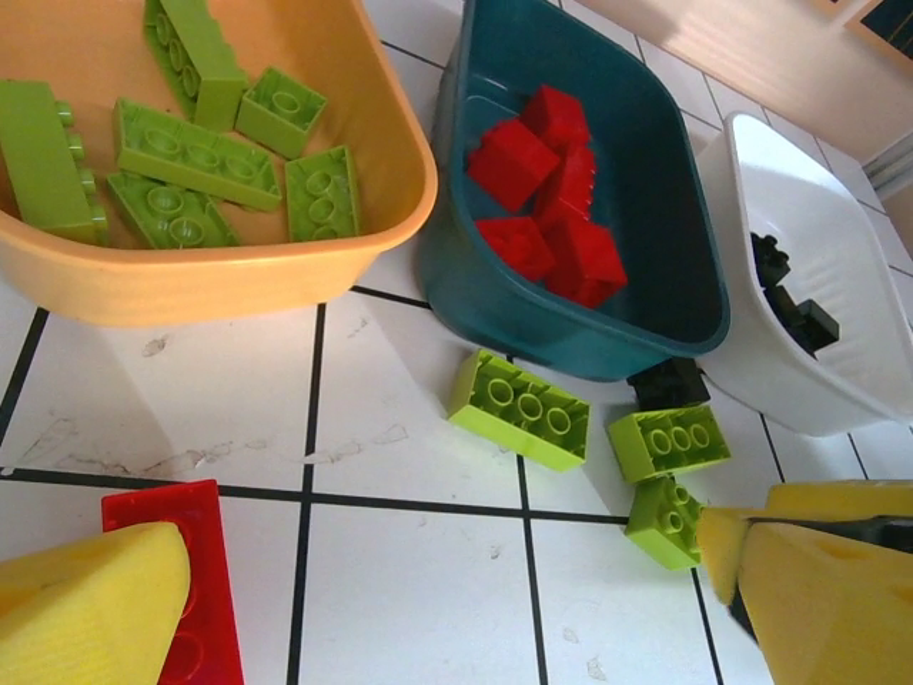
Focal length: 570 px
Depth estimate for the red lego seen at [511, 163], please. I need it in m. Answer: ~0.32 m
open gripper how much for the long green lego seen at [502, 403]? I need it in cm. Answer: ~4 cm
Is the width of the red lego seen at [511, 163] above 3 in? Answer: No
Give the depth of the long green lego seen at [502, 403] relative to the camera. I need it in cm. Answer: ~25 cm
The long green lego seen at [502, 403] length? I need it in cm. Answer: ~7 cm
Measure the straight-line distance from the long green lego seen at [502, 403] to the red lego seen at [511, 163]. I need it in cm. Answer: ~15 cm
